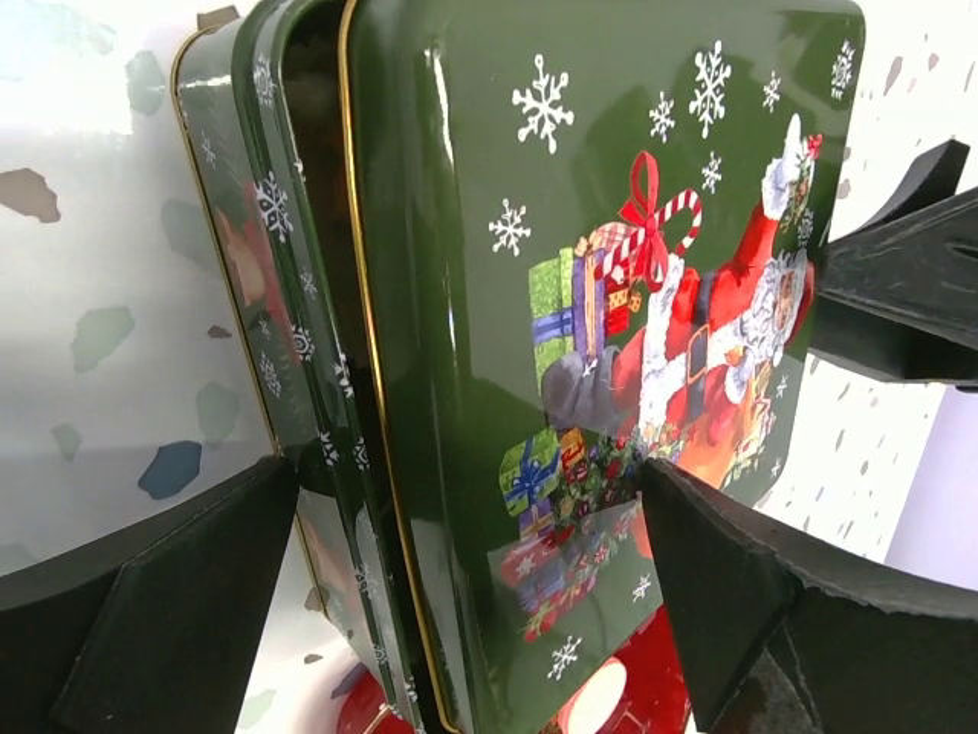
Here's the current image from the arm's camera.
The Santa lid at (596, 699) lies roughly 21.4 cm from the fingertips.
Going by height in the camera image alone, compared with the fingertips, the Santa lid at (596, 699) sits lower.
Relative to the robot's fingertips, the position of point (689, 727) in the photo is lower.
